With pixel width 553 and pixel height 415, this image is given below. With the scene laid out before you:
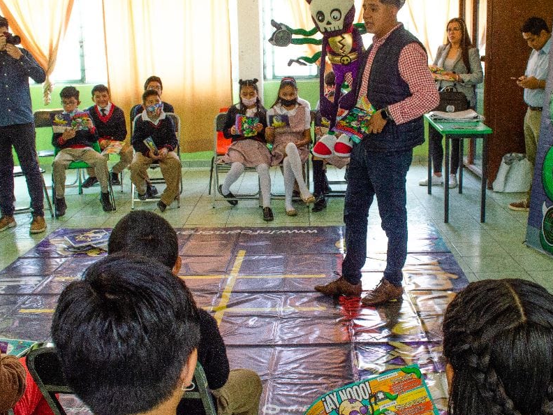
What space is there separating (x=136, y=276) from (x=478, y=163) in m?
6.25

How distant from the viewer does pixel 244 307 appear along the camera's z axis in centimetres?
371

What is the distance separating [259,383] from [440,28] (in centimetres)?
613

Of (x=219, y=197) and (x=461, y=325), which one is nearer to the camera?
(x=461, y=325)

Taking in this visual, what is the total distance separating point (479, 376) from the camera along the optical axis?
0.97m

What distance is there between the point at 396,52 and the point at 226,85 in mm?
4730

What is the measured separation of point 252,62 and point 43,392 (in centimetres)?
634

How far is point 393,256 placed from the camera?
11.6 feet

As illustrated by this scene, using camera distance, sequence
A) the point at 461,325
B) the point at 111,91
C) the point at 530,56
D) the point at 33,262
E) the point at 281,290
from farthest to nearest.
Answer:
the point at 111,91
the point at 530,56
the point at 33,262
the point at 281,290
the point at 461,325

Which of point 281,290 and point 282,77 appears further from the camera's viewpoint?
point 282,77

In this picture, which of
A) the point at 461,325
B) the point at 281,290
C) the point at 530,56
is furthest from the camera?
the point at 530,56

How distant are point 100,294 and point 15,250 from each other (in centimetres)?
416

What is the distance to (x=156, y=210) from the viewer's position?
19.7 ft

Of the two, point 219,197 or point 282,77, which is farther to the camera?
point 282,77

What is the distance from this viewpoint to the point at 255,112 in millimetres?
5845

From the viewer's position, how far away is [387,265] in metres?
3.59

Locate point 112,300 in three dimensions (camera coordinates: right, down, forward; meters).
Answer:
(-0.24, 0.14, 1.05)

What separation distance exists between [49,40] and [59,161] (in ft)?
8.01

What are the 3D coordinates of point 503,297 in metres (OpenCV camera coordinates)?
(0.33, 0.13, 1.00)

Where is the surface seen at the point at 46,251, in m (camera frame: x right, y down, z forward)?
(-1.55, 0.30, 4.85)

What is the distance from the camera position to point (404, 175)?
345cm

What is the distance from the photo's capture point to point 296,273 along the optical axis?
4.22 metres

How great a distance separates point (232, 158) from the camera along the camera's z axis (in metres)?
5.79
